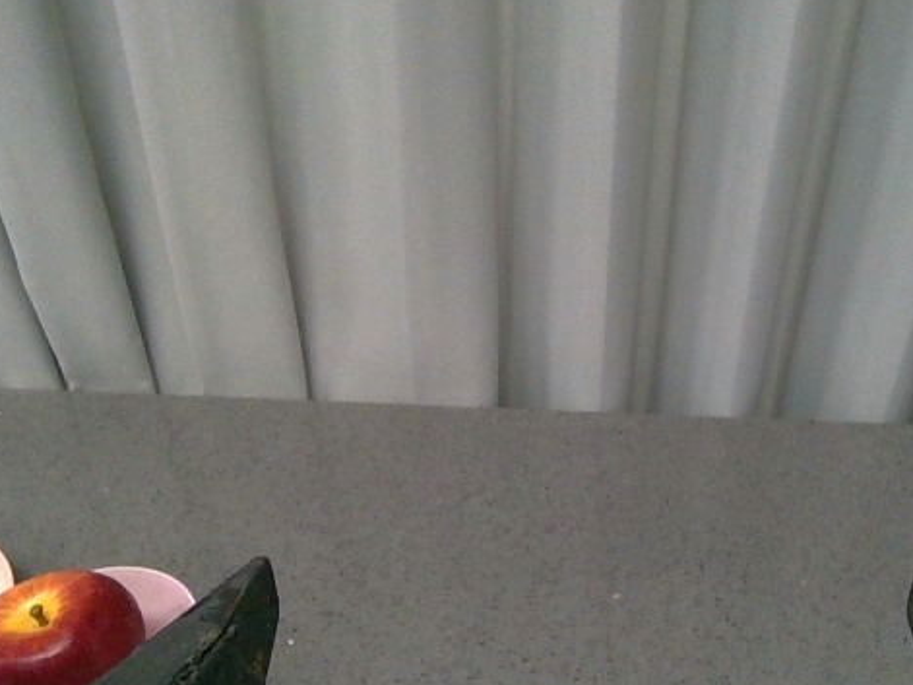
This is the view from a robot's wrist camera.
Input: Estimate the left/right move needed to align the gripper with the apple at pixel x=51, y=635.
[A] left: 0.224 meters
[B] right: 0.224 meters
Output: A
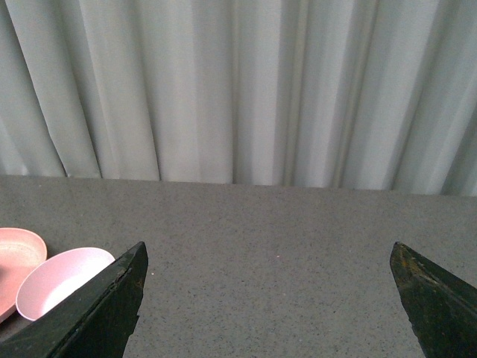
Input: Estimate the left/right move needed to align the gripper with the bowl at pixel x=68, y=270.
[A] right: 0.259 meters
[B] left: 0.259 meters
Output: B
